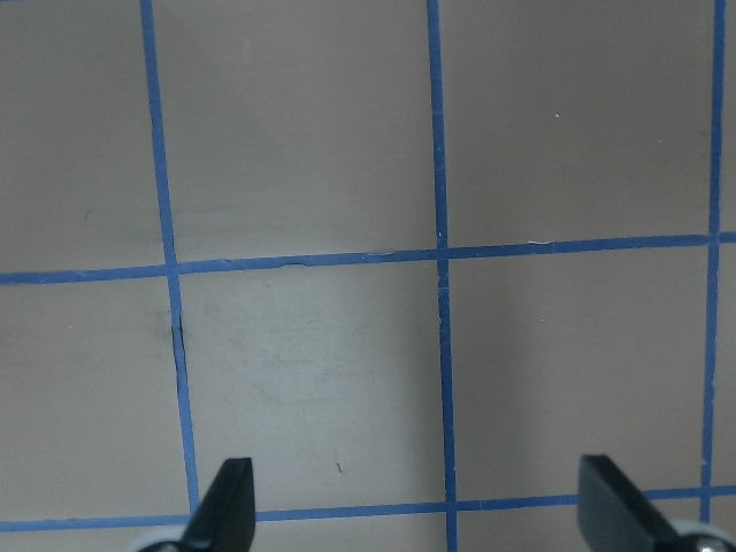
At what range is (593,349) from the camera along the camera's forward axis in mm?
482

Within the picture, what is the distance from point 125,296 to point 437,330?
28.1cm

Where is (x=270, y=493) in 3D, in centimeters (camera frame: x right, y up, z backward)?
(-9.6, -20.5, -49.9)

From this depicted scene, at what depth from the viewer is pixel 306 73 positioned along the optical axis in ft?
1.483

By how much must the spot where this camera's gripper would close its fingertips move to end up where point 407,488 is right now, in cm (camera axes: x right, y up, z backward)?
(2.0, -14.1, -33.8)

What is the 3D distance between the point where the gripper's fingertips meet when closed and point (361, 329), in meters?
0.320

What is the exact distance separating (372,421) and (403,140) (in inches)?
10.01

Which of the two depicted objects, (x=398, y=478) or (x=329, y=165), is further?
(x=398, y=478)

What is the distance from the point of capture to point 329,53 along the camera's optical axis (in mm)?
450

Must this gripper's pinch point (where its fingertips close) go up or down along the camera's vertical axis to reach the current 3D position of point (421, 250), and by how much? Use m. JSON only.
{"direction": "up", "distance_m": 0.081}

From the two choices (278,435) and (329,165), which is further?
(278,435)

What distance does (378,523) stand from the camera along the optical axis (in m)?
0.503

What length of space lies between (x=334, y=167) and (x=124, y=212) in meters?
0.188

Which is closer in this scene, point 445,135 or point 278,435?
point 445,135

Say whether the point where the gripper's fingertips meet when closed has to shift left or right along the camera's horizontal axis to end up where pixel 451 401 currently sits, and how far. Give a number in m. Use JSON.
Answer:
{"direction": "right", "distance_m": 0.060}

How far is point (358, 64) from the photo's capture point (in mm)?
451

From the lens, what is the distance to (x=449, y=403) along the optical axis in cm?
48.8

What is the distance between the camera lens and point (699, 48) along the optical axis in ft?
1.476

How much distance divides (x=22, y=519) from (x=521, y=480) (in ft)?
1.553

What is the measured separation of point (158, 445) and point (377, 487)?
0.208 meters

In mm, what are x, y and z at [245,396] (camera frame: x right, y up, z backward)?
(-117, -111, -487)

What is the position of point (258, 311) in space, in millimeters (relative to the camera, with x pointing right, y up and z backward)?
(-103, -32, -477)

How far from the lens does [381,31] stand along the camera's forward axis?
0.448 metres

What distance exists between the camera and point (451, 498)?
50.0cm

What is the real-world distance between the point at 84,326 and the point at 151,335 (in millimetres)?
60
